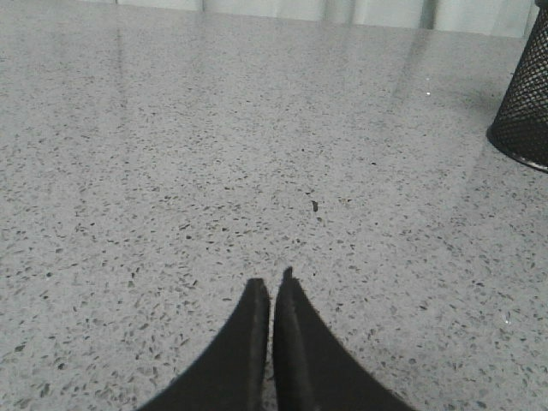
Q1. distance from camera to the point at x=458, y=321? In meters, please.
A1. 0.169 m

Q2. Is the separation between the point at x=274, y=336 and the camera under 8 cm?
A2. no

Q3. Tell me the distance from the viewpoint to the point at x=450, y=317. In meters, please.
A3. 0.171 m

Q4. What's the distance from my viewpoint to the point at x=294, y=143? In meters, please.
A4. 0.278 m

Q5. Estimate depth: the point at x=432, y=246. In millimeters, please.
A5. 205 mm

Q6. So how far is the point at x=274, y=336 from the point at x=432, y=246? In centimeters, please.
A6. 12.3 cm

